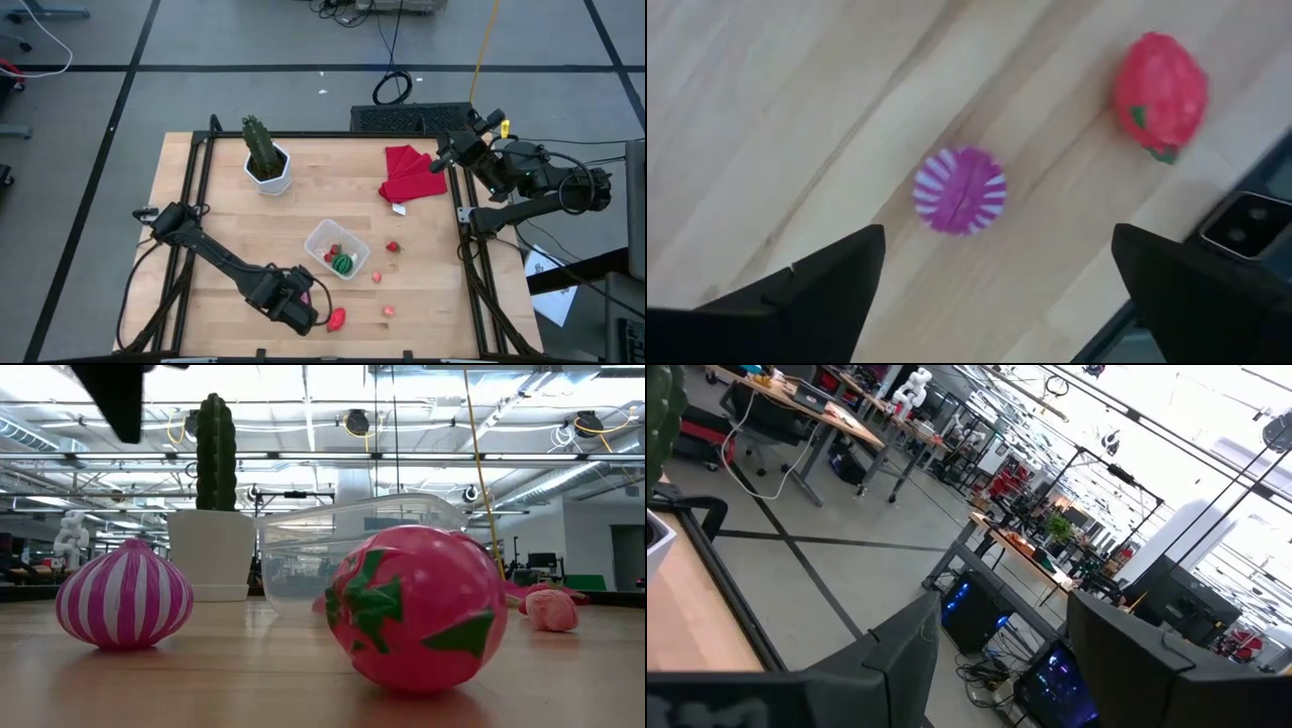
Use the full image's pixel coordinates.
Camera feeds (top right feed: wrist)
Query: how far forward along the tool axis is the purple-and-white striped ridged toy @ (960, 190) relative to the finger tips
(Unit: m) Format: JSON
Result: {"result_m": 0.07}
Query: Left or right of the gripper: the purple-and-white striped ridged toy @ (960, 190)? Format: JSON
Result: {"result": "left"}
